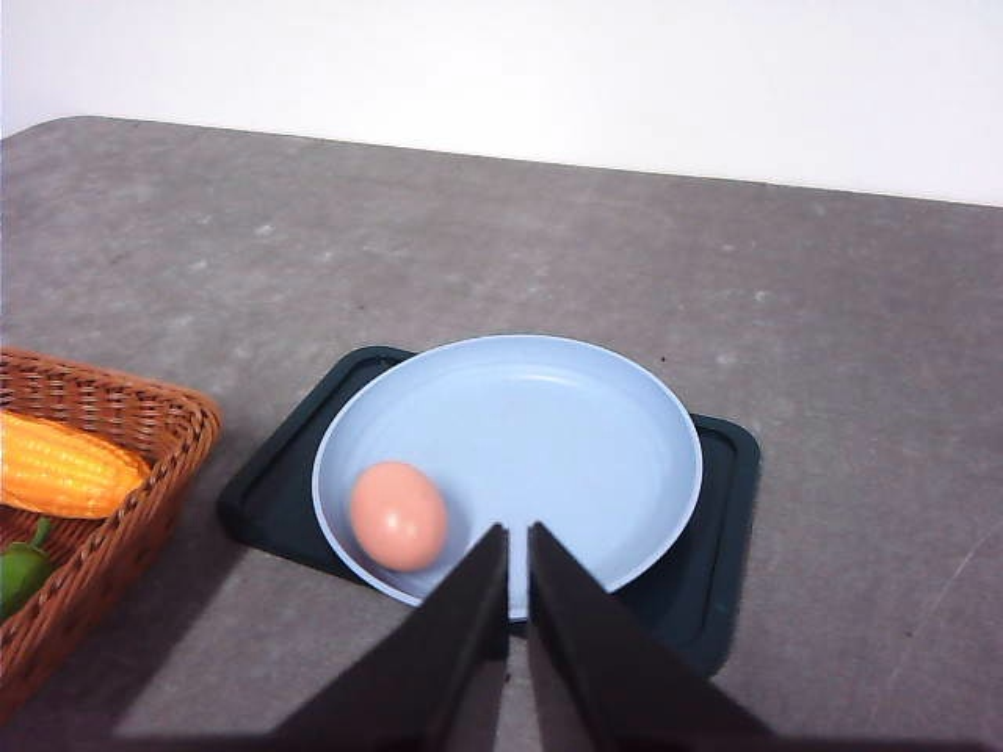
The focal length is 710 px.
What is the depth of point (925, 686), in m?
0.30
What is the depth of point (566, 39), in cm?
65.2
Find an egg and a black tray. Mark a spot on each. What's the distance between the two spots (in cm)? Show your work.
Egg: pixel (397, 514), depth ≈ 32.3 cm
Black tray: pixel (713, 549), depth ≈ 34.9 cm
Gap in the image plane ≈ 15.3 cm
Depth gap = 34.9 - 32.3 = 2.6 cm
Straight-line distance = √(gap in the image plane² + depth gap²) = √(15.3² + 2.6²) = 15.5 cm
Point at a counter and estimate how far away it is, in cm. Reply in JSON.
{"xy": [815, 298], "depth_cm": 52.2}
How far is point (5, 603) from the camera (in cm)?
29.2
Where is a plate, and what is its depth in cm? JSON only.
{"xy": [549, 439], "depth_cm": 40.3}
